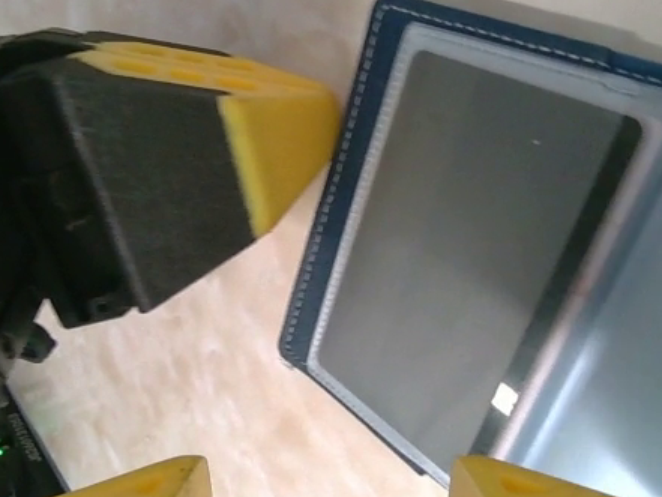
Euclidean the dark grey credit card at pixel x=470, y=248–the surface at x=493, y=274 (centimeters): 0.8
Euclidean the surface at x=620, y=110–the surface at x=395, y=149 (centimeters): 5.2
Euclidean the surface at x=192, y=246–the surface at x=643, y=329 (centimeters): 9.6
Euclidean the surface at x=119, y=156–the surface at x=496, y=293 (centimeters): 8.6
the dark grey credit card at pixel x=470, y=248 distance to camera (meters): 0.130
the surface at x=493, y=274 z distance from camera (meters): 0.126
